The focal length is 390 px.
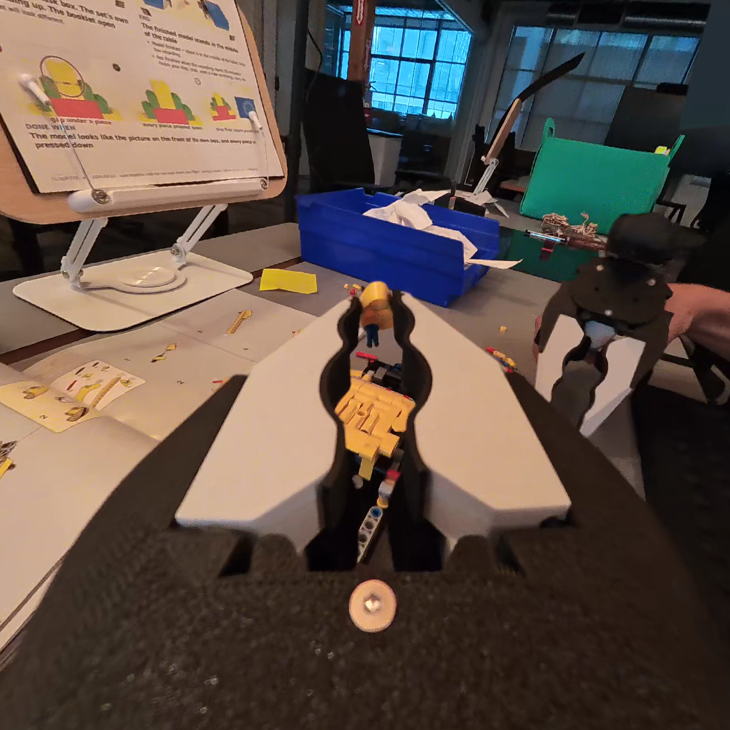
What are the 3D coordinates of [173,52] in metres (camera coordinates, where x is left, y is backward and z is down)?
(0.196, -0.381, -0.323)

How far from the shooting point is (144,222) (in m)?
2.624

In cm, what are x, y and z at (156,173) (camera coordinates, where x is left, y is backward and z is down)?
(20.1, -37.0, -18.8)

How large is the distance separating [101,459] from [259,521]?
8.28 inches

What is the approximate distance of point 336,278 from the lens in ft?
1.972

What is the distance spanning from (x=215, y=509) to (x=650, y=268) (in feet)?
1.245

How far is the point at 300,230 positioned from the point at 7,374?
0.432 metres

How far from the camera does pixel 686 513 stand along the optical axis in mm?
268

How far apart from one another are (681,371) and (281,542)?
23.26 inches

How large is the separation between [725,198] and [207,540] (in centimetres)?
577.4

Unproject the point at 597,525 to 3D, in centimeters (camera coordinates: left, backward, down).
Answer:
(-3.8, -6.4, 2.5)

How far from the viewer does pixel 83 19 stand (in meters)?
0.316

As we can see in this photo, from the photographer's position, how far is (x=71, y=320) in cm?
40.5

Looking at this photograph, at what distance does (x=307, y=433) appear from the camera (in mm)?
81

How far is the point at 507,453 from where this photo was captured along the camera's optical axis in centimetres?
7.5

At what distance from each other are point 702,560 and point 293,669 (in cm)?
29.6

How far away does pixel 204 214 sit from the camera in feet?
1.643

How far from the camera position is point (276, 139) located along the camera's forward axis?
49.9cm
